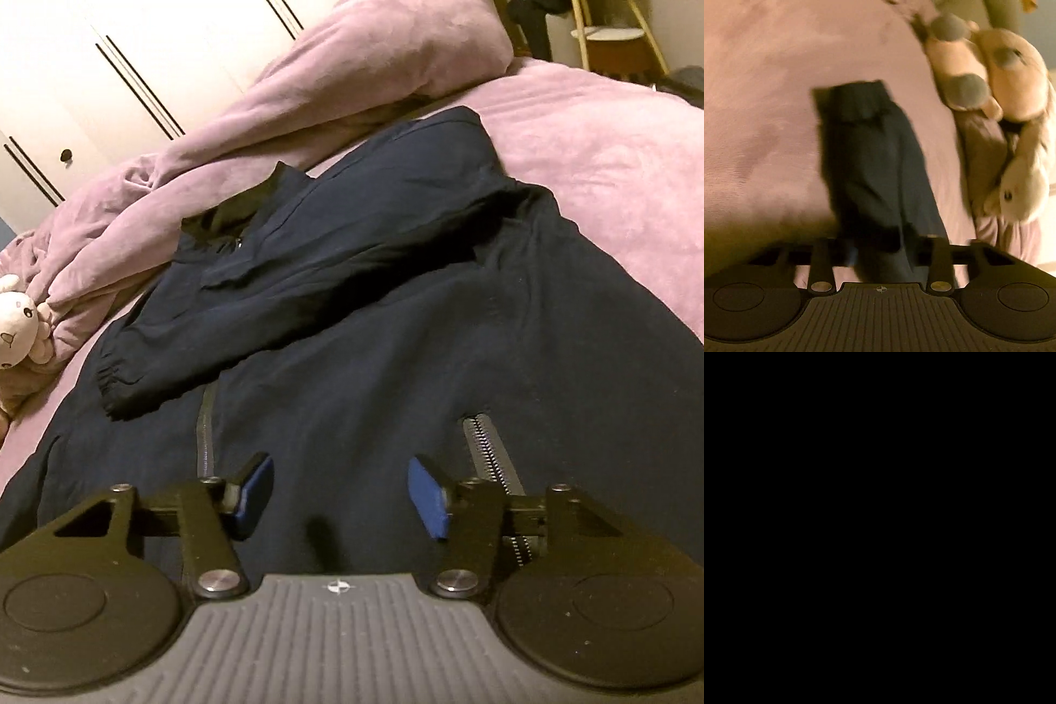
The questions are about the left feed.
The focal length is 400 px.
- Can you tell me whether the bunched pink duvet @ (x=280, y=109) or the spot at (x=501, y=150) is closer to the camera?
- the spot at (x=501, y=150)
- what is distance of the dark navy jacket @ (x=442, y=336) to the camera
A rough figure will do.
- 24 cm
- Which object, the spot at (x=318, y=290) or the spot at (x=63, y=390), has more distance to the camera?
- the spot at (x=63, y=390)
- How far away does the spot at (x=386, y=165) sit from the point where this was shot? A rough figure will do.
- 31 cm
